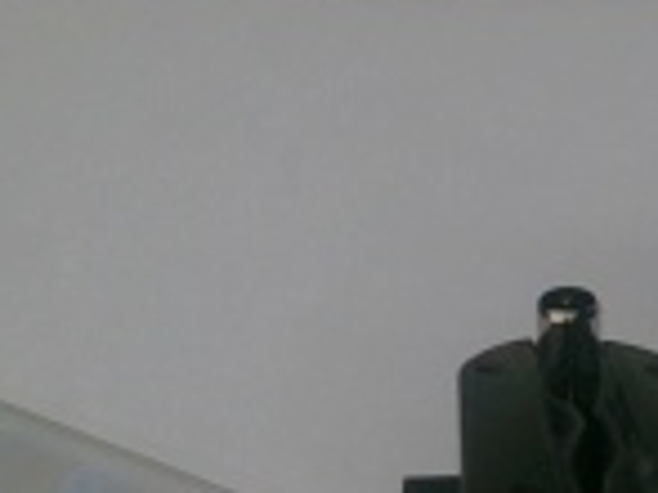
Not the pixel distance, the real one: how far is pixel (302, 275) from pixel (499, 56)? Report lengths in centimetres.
6.7 cm

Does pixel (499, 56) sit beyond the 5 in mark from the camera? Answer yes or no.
Yes

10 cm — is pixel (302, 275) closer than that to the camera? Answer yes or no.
No

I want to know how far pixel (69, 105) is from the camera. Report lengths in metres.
0.287 m

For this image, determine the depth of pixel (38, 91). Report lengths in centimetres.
29.9 cm

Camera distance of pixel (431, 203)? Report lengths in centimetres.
20.1 cm

